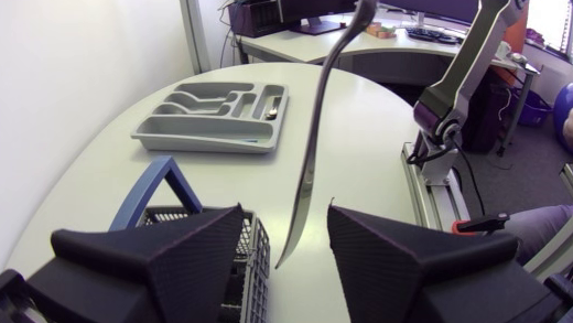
Operator: Could you estimate how far pixel [249, 7] is from the camera?
1. 112 cm 2. 52 cm
Robot: 1.
Operator: What's the depth to pixel [327, 169]?
1. 48 cm 2. 90 cm
Robot: 1.
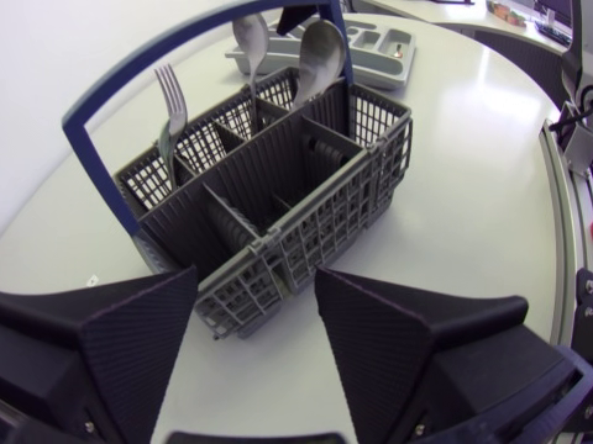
Operator: Could you estimate how far pixel [105, 233] is from the camera?
1. 20 cm 2. 32 cm 3. 51 cm 4. 13 cm
Robot: 2.
Operator: What's the depth to pixel [362, 244]?
1. 28 cm 2. 15 cm
Robot: 1.
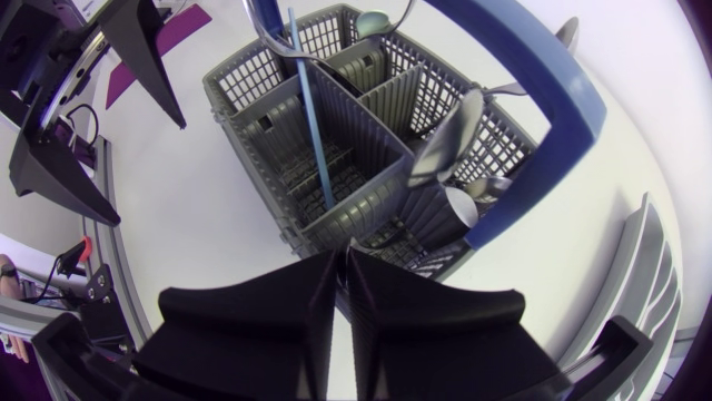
Operator: Could you estimate how far pixel [511, 101] is from the camera?
1. 11 cm 2. 28 cm 3. 17 cm 4. 45 cm
Robot: 2.
Operator: What's the depth to pixel [527, 264]?
1. 14 cm 2. 9 cm 3. 20 cm
Robot: 3.
